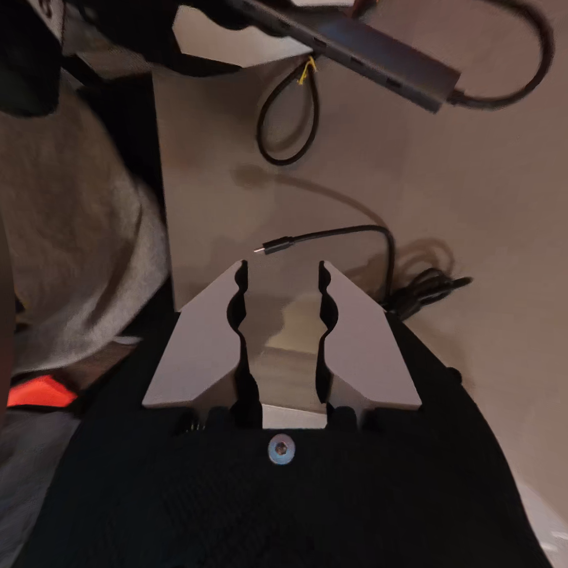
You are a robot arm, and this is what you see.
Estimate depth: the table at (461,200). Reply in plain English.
The z-distance from the camera to the table at (461,200) is 21.0 cm.
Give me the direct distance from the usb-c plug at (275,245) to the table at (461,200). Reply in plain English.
The Euclidean distance from the usb-c plug at (275,245) to the table at (461,200) measures 17.0 cm.
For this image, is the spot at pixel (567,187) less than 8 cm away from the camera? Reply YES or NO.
NO
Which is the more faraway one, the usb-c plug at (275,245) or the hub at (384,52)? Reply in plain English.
Of the usb-c plug at (275,245) and the hub at (384,52), the one sitting further away is the usb-c plug.
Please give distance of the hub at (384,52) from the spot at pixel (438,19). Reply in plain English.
Going straight from the hub at (384,52) to the spot at pixel (438,19) covers 13.2 cm.
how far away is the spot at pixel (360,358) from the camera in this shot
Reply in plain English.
The camera sees the spot at pixel (360,358) at a depth of 7.5 cm.
